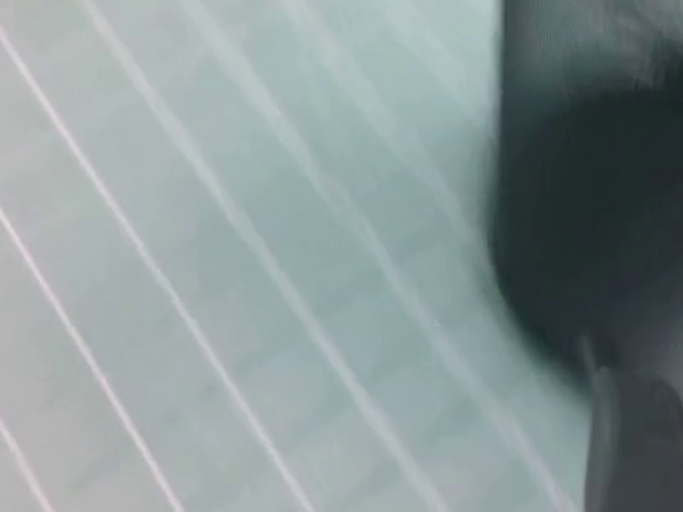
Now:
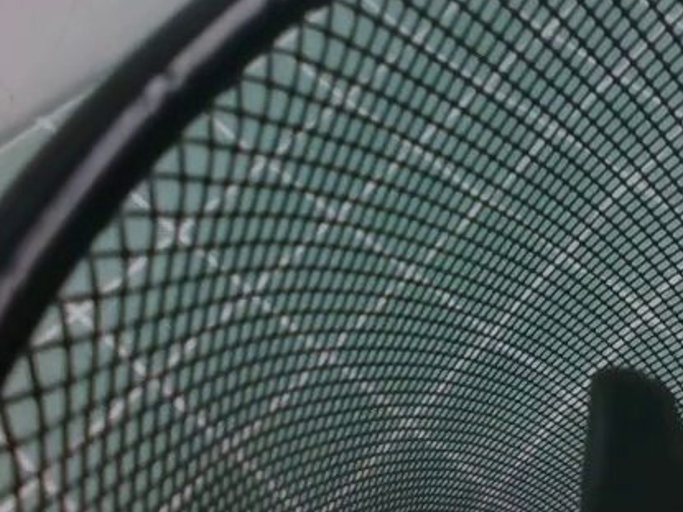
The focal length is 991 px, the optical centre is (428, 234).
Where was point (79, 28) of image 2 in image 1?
out of view
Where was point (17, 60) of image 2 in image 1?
out of view
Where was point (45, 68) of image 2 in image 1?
out of view
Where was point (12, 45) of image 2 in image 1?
out of view
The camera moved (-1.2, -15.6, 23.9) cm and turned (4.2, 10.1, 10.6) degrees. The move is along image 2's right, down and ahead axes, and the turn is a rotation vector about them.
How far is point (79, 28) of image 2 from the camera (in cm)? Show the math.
Match in image 1: out of view, so can't triangulate
Estimated depth ~ 42.8 cm
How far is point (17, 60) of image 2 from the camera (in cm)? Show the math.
Match in image 1: out of view, so can't triangulate
Estimated depth ~ 40.9 cm
